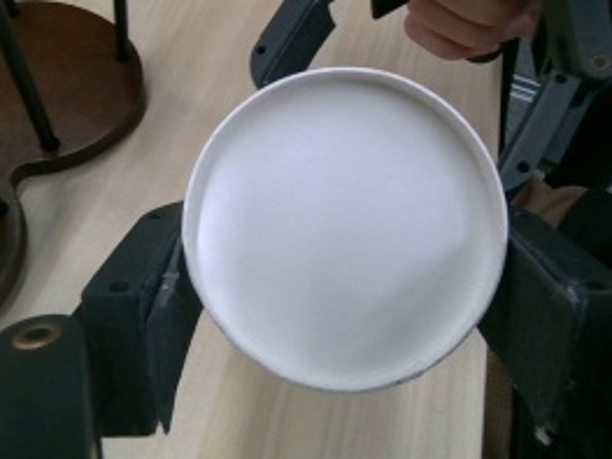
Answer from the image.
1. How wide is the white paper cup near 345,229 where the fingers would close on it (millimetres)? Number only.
51
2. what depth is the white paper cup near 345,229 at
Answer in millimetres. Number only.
82
